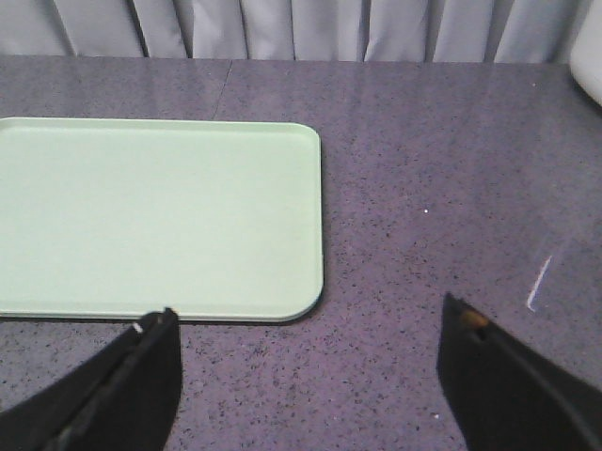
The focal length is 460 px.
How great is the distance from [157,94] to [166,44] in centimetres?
12.3

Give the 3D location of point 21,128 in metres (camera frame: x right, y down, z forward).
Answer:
(-0.314, -0.098, 0.530)

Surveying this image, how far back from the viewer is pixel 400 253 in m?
0.40

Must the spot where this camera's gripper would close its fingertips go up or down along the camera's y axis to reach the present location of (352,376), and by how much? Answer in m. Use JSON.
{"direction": "down", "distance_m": 0.077}

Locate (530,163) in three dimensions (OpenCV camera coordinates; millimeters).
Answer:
(245, -54, 493)

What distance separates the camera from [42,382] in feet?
1.01

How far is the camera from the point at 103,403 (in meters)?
0.08

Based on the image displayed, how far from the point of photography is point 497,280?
1.227 ft

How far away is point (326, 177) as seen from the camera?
18.71 inches

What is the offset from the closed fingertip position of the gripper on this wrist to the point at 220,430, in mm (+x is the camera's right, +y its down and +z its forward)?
(-50, 100, 169)

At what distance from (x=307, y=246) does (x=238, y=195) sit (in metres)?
0.09

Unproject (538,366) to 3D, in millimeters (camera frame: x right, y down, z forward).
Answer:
(42, 27, 82)

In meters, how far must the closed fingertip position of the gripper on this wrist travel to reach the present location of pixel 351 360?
0.22

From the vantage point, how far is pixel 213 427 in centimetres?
28.6

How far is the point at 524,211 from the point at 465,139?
0.13 metres

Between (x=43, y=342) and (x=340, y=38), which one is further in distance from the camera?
(x=340, y=38)

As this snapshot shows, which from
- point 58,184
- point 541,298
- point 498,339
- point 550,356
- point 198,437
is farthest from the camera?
point 58,184

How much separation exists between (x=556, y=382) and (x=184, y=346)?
287 millimetres

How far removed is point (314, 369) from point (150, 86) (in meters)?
0.46

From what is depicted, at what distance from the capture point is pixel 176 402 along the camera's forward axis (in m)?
0.11

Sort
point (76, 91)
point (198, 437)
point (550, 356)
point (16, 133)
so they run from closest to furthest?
point (198, 437) < point (550, 356) < point (16, 133) < point (76, 91)

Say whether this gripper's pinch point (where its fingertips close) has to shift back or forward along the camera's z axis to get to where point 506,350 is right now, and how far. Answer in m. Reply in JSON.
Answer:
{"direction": "back", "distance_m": 0.029}

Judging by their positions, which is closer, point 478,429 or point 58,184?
point 478,429

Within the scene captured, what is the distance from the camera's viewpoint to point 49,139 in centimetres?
51.6

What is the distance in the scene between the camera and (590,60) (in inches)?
22.08

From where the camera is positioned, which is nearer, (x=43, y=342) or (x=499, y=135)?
(x=43, y=342)

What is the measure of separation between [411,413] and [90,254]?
0.28m
